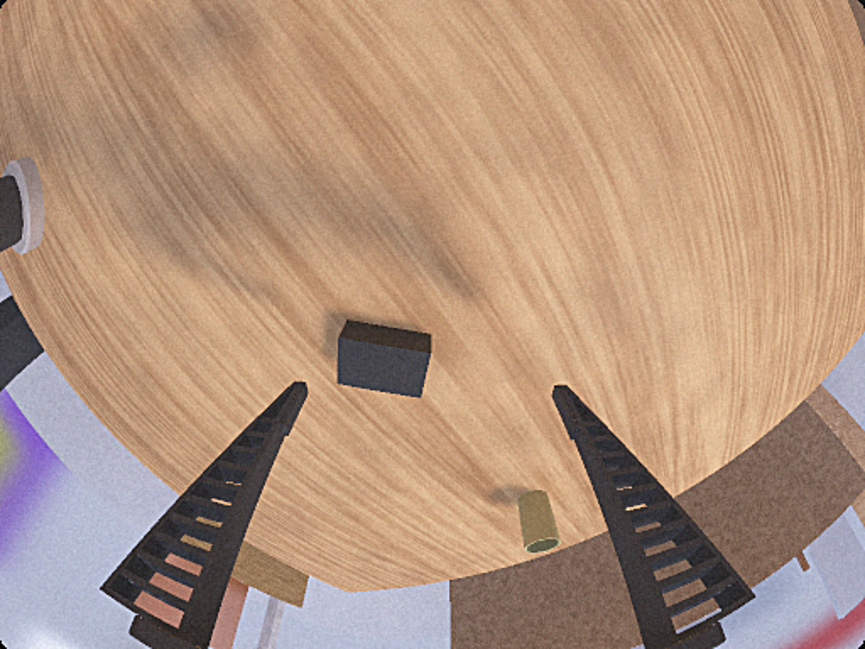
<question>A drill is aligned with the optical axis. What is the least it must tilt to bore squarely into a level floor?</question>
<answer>28°</answer>
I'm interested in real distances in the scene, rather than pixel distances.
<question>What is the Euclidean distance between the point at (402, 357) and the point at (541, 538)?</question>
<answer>19 cm</answer>
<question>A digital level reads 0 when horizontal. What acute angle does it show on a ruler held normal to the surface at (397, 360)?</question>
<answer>90°</answer>
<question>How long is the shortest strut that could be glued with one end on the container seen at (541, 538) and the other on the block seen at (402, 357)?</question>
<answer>16 cm</answer>
